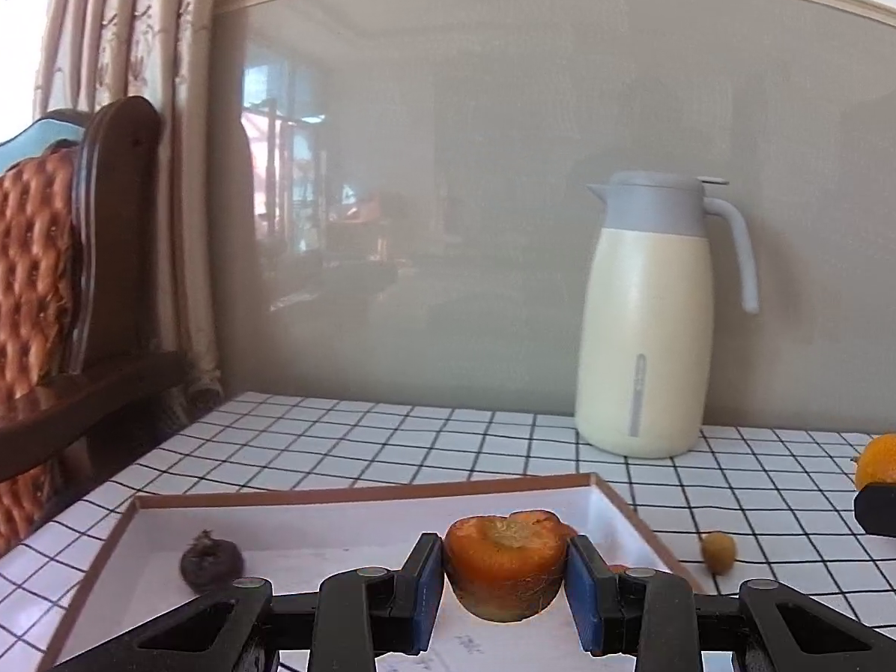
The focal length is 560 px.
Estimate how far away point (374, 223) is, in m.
0.65
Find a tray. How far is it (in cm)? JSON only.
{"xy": [371, 495], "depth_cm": 36.8}
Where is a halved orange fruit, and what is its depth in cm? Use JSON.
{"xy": [504, 565], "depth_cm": 13.7}
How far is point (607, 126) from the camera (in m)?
0.58
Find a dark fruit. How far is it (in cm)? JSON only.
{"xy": [211, 559], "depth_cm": 30.6}
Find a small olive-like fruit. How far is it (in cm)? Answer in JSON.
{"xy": [717, 551], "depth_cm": 35.4}
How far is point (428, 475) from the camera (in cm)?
50.0
